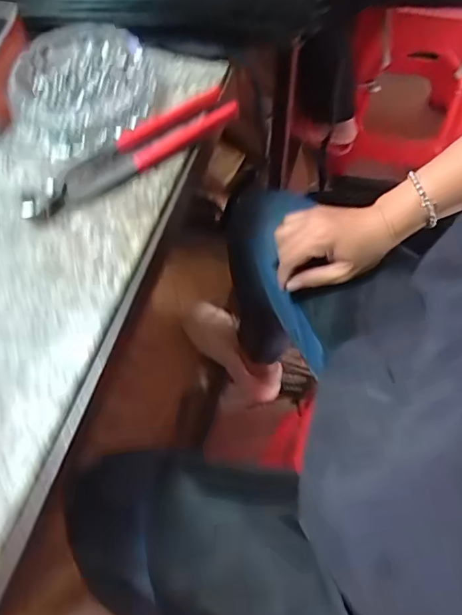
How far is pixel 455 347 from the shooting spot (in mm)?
240

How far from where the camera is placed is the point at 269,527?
0.359 m

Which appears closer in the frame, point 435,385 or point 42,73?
point 435,385

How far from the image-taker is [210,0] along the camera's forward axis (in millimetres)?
430

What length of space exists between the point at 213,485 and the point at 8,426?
0.181 m

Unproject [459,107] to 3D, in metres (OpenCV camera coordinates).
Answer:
(0.577, -0.505, 1.148)

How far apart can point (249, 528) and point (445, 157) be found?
1.223ft

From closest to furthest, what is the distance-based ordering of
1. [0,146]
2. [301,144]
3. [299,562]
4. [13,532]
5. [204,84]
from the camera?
1. [13,532]
2. [299,562]
3. [0,146]
4. [204,84]
5. [301,144]

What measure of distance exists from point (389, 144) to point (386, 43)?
0.296 m

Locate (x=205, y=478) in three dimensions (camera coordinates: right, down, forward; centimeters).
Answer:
(-2.2, 14.9, 39.8)

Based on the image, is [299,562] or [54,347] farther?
[299,562]

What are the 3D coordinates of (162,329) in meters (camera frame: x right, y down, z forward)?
(-0.166, 0.052, 1.098)

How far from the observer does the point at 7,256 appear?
34.0 cm

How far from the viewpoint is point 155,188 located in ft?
1.209

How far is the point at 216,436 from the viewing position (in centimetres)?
122.5

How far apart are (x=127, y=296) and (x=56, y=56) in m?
0.258

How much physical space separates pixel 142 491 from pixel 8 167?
29.7 centimetres

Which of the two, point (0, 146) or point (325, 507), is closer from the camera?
point (325, 507)

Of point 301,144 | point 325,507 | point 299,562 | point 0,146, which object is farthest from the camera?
point 301,144

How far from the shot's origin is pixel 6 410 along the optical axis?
0.281m

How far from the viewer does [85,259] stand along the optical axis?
33.4 centimetres

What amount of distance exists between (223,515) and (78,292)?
21.0 cm

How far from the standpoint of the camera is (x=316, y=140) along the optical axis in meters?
1.199
